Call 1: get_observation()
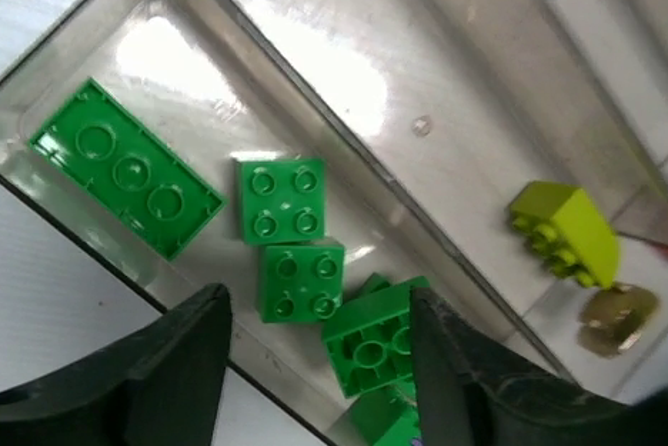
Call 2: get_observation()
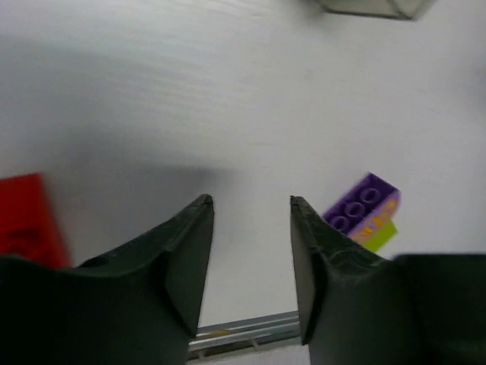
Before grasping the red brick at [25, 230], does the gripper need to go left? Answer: Yes.
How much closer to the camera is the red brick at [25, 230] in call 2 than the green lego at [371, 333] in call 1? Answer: 6.5 cm.
